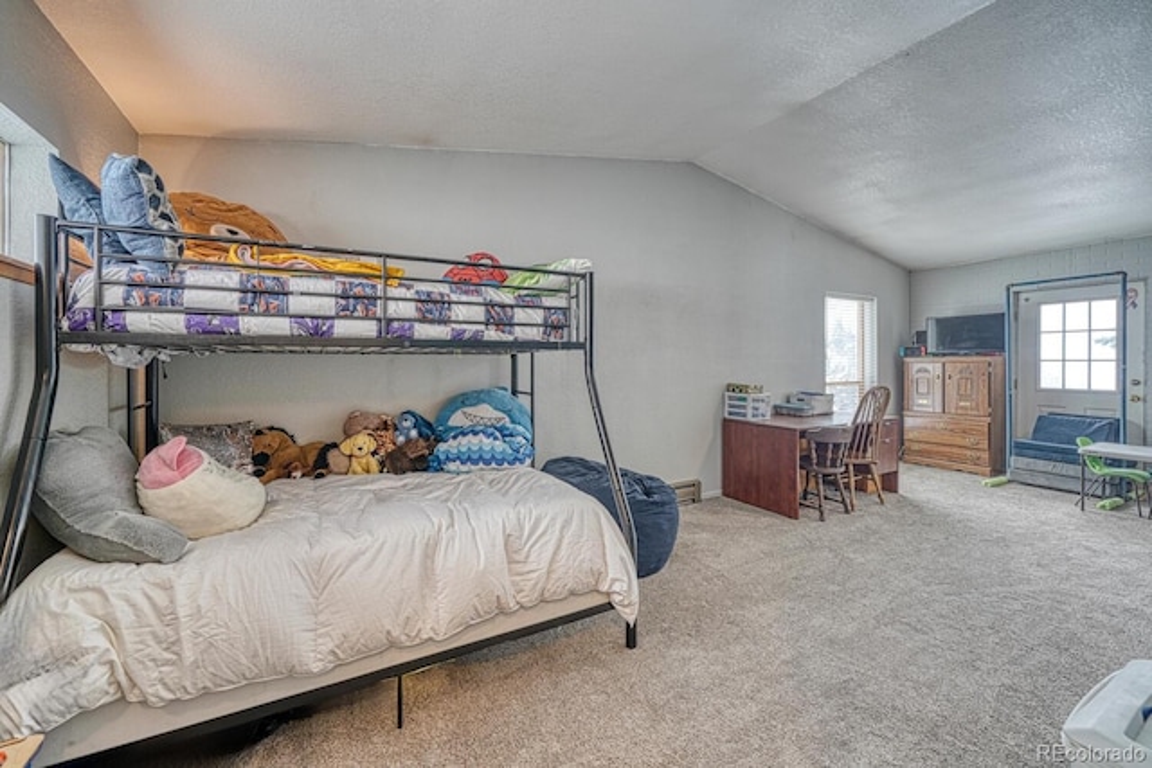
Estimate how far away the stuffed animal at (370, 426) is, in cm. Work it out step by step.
Endpoints: (343, 433), (395, 433)
Actual size ≈ 29.1 cm
Size in the image = 395 − 343 = 52 px
Focal length ≈ 500 px
Depth = focal length × actual size / size in the image = 500 × 29.1 / 52 = 279.8 cm
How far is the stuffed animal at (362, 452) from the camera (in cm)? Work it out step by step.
Endpoints: (361, 430), (361, 475)
Actual size ≈ 23.5 cm
Size in the image = 475 − 430 = 45 px
Depth = focal length × actual size / size in the image = 500 × 23.5 / 45 = 261.1 cm
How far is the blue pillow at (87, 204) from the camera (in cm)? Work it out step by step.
Endpoints: (51, 154), (127, 254)
Actual size ≈ 39.6 cm
Size in the image = √((127 − 51)² + (254 − 154)²) = 126 px
Depth = focal length × actual size / size in the image = 500 × 39.6 / 126 = 157.1 cm
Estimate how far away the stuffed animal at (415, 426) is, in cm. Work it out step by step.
Endpoints: (395, 429), (435, 430)
Actual size ≈ 22.8 cm
Size in the image = √((435 − 395)² + (430 − 429)²) = 40 px
Depth = focal length × actual size / size in the image = 500 × 22.8 / 40 = 285.0 cm
